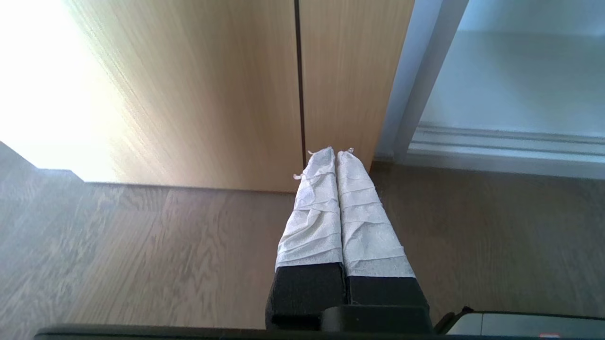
Prompt: Depth-wise, which is further back, the surface at <140, 249> or the tan wood-grain door at <212, 94>? Return JSON.
Response: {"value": "surface at <140, 249>"}

Prompt: Tell me which of the surface at <396, 114> and the surface at <204, 195> sits nearer to the lens. Return JSON.
Response: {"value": "surface at <396, 114>"}

Prompt: Camera distance of the surface at <25, 205> in mm? Return JSON.
Response: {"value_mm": 856}

Prompt: What's the spatial distance between the tan wood-grain door at <212, 94> and the surface at <25, 205> in mm? Return JSON.
Response: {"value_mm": 726}

Prompt: Estimate how far from the lens the surface at <10, 234> is. Answer in mm. Return JSON.
Response: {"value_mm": 809}

Prompt: How far away does the surface at <391, 149> sit from the point where this was shot in mm? Return JSON.
Response: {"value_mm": 829}

